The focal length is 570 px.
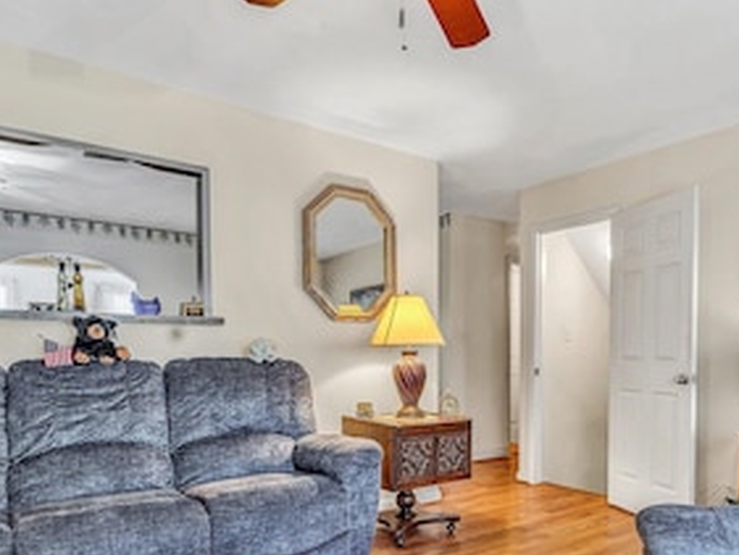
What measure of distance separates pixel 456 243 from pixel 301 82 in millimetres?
2498

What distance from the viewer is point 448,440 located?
315 cm

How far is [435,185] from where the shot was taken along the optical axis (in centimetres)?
418

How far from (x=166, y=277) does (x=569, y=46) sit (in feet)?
7.52

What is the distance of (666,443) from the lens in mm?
3140

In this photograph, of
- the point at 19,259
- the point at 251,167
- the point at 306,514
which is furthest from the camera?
the point at 251,167

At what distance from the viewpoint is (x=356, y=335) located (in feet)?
12.4

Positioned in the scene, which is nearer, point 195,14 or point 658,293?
point 195,14

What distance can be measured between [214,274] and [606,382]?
2915mm

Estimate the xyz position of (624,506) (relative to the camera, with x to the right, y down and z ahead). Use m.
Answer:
(1.70, 1.52, 3.36)

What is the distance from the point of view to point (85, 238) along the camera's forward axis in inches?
124

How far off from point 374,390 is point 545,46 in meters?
2.27

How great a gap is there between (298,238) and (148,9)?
1.35 meters

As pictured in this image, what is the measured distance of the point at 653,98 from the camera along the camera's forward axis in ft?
9.87

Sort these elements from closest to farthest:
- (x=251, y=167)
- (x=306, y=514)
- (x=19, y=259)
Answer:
(x=306, y=514) → (x=19, y=259) → (x=251, y=167)

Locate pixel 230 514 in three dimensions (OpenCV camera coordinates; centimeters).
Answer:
(-52, 93, 217)

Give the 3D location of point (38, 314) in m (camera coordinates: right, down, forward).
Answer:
(-1.49, 0.22, 2.94)

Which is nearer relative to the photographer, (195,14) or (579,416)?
(195,14)

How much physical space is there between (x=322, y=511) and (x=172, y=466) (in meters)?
0.73

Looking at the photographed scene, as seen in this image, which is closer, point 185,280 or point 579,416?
point 185,280

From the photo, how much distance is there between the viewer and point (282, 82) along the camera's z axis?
10.5 feet

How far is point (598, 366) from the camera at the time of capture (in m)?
4.23

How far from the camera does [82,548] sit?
6.35 ft
